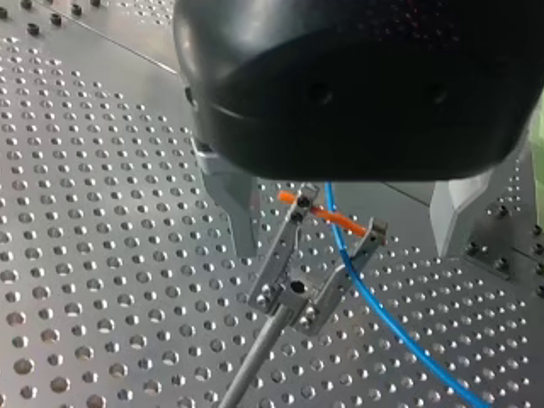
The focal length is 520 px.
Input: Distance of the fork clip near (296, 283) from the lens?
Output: 19.9 cm
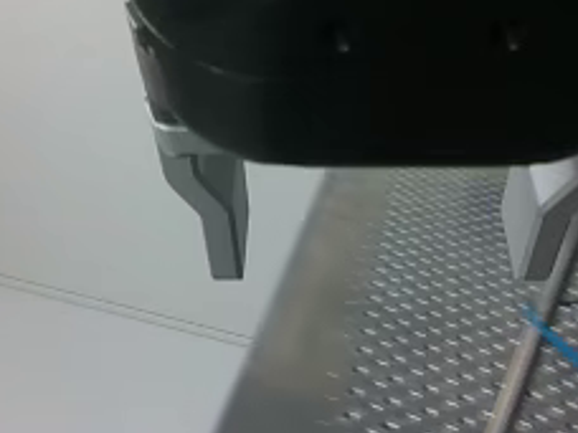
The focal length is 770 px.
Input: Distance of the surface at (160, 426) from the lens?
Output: 133.6 cm
